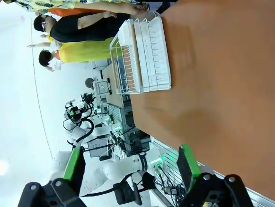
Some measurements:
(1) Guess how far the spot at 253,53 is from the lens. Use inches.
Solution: about 12.5 inches
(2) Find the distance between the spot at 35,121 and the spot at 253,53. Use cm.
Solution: about 489.7 centimetres
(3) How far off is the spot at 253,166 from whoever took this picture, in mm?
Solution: about 348 millimetres
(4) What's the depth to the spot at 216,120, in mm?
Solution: about 483 millimetres
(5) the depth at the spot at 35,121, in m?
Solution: about 4.107 metres
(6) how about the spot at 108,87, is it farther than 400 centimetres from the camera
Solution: no
